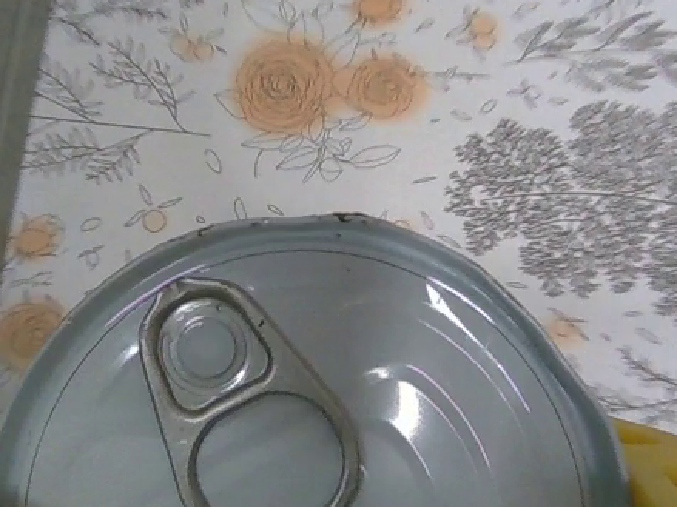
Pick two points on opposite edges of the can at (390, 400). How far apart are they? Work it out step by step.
Real size ≈ 6.7 cm
Edge pixels: (16, 400), (592, 400)
Apparent size = 592 − 16 = 576 px
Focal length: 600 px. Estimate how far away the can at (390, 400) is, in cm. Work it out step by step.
Distance from the camera = focal length × real size ÷ apparent size = 600 × 6.7 ÷ 576 = 7.0 cm
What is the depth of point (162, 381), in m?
0.07
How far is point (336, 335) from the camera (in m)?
0.07
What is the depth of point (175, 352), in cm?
7.2
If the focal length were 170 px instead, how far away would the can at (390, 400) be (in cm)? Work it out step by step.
Distance from the camera = focal length × real size ÷ apparent size = 170 × 6.7 ÷ 576 = 2.0 cm
